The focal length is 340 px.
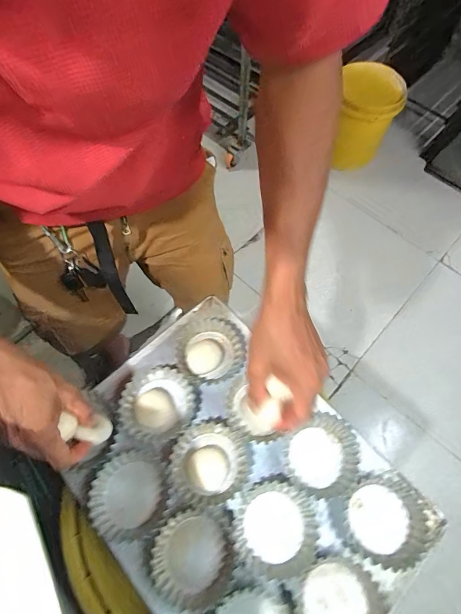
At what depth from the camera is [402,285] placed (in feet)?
4.15

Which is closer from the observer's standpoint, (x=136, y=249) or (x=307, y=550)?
(x=307, y=550)

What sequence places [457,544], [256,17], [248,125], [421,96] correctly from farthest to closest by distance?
[421,96]
[248,125]
[457,544]
[256,17]

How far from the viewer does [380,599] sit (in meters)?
0.38

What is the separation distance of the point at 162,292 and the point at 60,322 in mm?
703

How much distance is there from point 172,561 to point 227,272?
501 millimetres

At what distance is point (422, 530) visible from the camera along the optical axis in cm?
41.7

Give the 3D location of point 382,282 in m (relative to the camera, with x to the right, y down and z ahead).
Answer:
(0.582, -0.095, 1.292)

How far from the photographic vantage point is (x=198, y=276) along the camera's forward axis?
2.174ft

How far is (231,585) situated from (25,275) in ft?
1.68

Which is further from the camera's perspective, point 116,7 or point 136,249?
point 136,249

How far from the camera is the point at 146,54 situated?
20.5 centimetres

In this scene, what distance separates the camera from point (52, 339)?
646mm

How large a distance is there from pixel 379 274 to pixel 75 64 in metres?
1.30

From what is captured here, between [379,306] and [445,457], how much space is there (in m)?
0.53

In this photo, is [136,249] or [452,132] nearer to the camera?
[136,249]

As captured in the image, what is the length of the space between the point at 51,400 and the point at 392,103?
1.44 m

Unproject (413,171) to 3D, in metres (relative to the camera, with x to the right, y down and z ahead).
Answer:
(0.844, -0.627, 1.556)

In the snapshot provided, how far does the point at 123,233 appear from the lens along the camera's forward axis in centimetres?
51.5

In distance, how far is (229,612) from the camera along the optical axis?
39.8 centimetres

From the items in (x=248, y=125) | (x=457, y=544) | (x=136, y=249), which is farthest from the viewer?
(x=248, y=125)

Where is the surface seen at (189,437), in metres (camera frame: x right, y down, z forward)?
(-0.056, 0.179, 0.462)

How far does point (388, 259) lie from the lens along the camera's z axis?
131.4 cm
